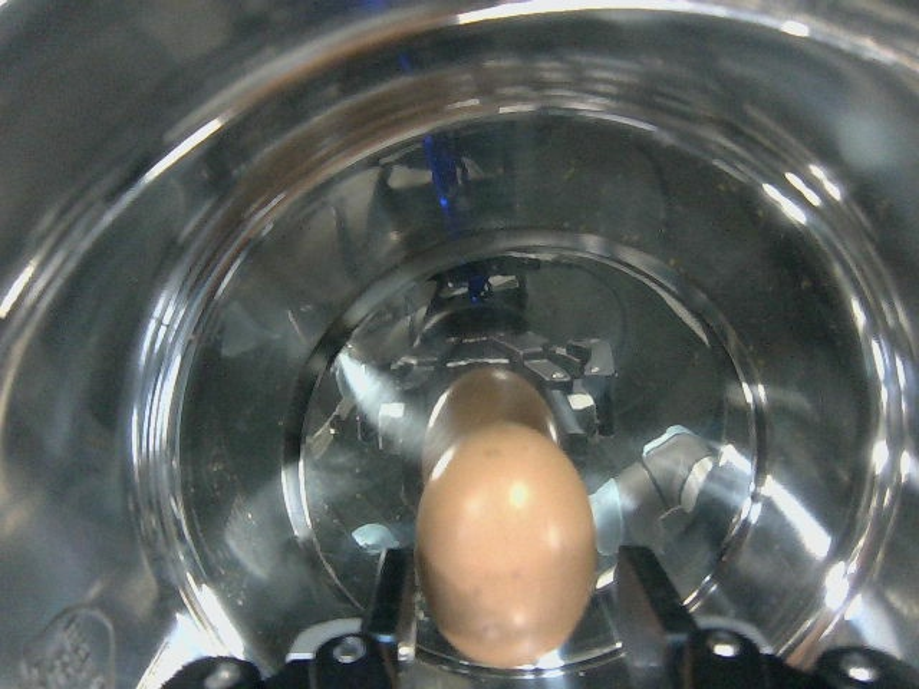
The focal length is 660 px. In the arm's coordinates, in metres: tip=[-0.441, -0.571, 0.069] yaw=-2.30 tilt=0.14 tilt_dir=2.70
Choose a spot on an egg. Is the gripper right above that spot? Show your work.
Egg: at (506, 538)
Going straight down, the gripper lands at: (514, 585)
Gap right in the picture ≈ -0.005 m
Gap up in the picture ≈ 0.026 m
Picture right, in the arm's axes = (cos(yaw), sin(yaw)) = (cos(-2.30), sin(-2.30)) = (-0.666, -0.746)
Picture up, in the arm's axes = (-sin(yaw), cos(yaw)) = (0.746, -0.666)
Move = gap right × picture right + gap up × picture up = -0.005 × (-0.666, -0.746) + 0.026 × (0.746, -0.666) = (0.023, -0.014) m
New position = tip + move = (-0.441, -0.571) + (0.023, -0.014) = (-0.418, -0.585) m
Length of the move = √(0.023² + (-0.014)²) = 0.027 m
Lined up (within 0.02 m)? 0.027 ≥ 0.02, so no
